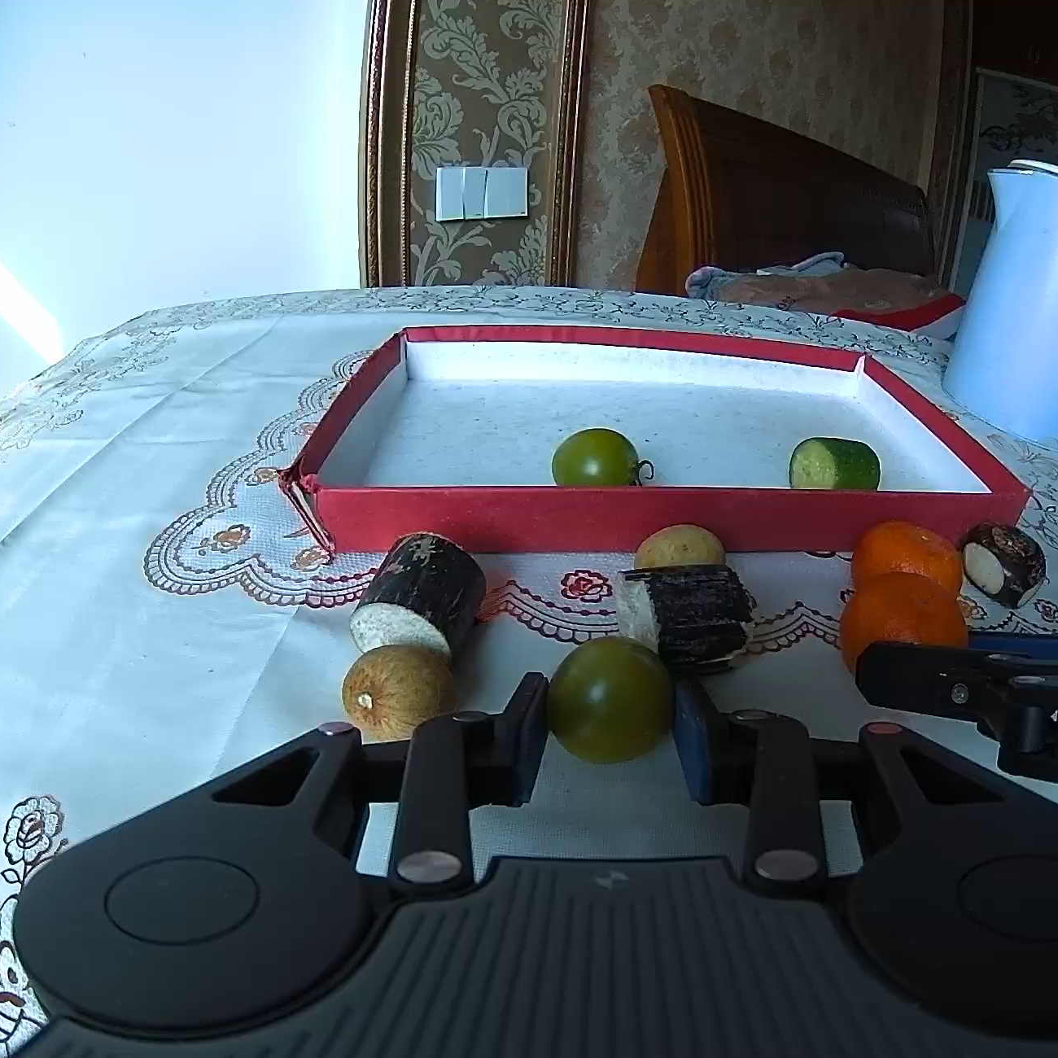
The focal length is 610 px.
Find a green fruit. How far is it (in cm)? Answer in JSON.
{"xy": [609, 692], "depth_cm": 13.8}
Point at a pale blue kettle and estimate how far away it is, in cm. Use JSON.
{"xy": [1033, 358], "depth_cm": 38.4}
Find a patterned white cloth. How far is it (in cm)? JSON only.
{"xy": [157, 618], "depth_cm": 17.8}
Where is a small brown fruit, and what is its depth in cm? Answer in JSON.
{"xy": [392, 688], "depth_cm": 14.6}
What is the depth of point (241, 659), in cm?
17.0
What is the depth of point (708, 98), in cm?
114.8
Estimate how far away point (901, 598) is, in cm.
17.2
